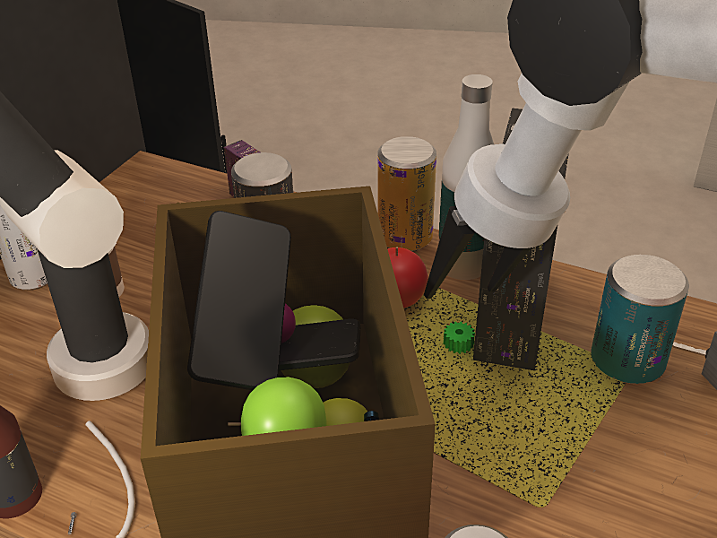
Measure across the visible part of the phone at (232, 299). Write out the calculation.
Physical span ≈ 7.5 cm
Opposite edges: (197, 295), (284, 307)
Apparent span = √((284 - 197)² + (307 - 295)²) = 88 px
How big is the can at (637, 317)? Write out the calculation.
Physical span ≈ 12.5 cm
Opposite edges: (619, 381), (654, 257)
Apparent span = √((654 - 619)² + (381 - 257)²) = 129 px
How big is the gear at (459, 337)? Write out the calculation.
Physical span ≈ 3.2 cm
Opposite edges: (459, 323), (459, 353)
Apparent span = 353 - 323 = 30 px
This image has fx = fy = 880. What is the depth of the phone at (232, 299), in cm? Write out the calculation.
Depth = focal length × physical span / apparent span = 880 × 7.5 / 88 = 75.0 cm
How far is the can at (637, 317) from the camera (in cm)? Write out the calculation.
Depth = focal length × physical span / apparent span = 880 × 12.5 / 129 = 85.3 cm
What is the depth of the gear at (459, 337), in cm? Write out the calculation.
Depth = focal length × physical span / apparent span = 880 × 3.2 / 30 = 93.9 cm
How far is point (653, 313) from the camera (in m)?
0.80
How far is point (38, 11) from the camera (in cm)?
98.6
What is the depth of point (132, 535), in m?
0.74
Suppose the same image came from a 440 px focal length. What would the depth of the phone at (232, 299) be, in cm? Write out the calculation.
Depth = focal length × physical span / apparent span = 440 × 7.5 / 88 = 37.5 cm
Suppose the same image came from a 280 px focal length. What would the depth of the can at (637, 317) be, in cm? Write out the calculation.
Depth = focal length × physical span / apparent span = 280 × 12.5 / 129 = 27.1 cm
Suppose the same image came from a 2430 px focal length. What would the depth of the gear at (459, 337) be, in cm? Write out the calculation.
Depth = focal length × physical span / apparent span = 2430 × 3.2 / 30 = 259.2 cm
